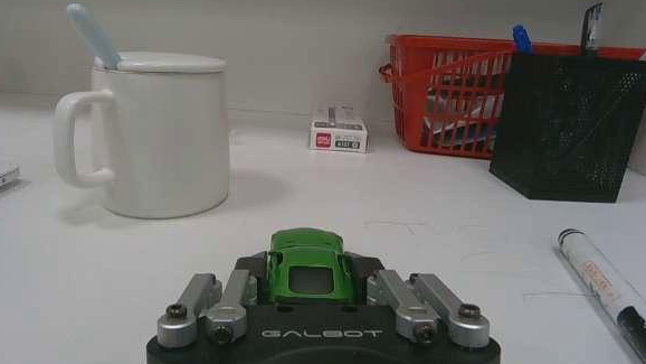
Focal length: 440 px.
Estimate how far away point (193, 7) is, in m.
0.61
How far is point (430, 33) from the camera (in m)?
0.56
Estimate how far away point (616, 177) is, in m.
0.33
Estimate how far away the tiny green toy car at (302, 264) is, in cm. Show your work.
Real size ≈ 3.5 cm
Edge pixels: (268, 264), (349, 265)
Apparent size = sqrt((349 - 268)^2 + (265 - 264)^2) = 81 px
Distance = focal length * real size / apparent size = 440 * 3.5 / 81 = 19.0 cm
